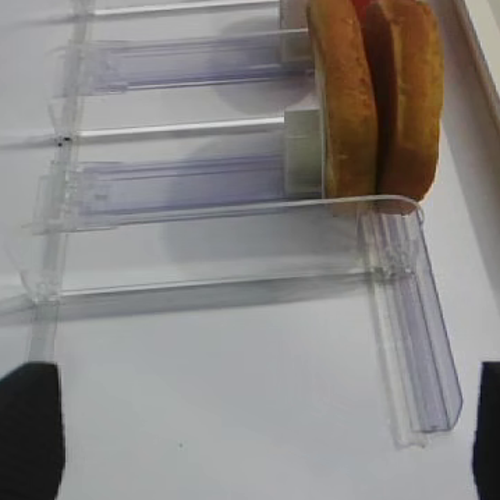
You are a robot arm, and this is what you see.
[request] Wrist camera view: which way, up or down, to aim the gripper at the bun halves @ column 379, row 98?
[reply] up
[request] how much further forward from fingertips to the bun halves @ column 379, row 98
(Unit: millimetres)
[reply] 182 millimetres
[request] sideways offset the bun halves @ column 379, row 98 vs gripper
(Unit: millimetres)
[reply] 47 millimetres right
